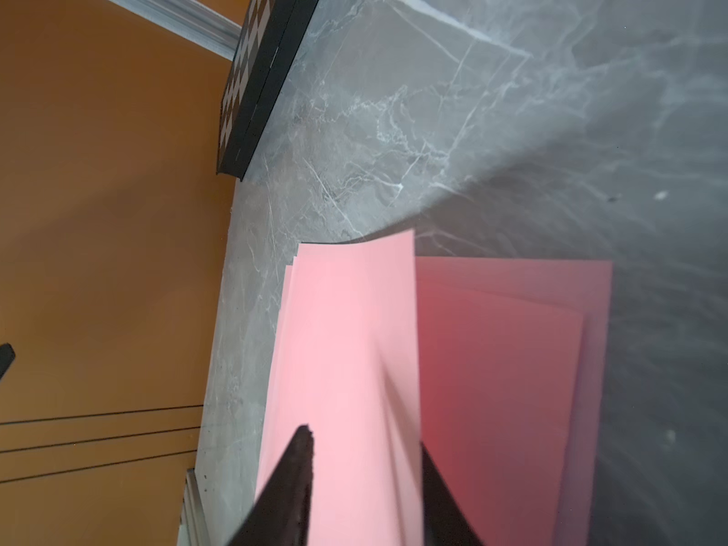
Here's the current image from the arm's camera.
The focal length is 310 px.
- Could you tell me the side and height adjustment to line the gripper up with the checkered board @ (x=275, y=23), in inches? Leave out the unit. Positive means left and up.
= [3.4, 6.1]
- What lateral offset separates the pink paper @ (x=566, y=283) from the gripper's fingertips, in inches? Leave out the unit. Positive means left.
= -2.4
- The checkered board @ (x=275, y=23) — depth, in inches? Leave out the unit.
= 12.3
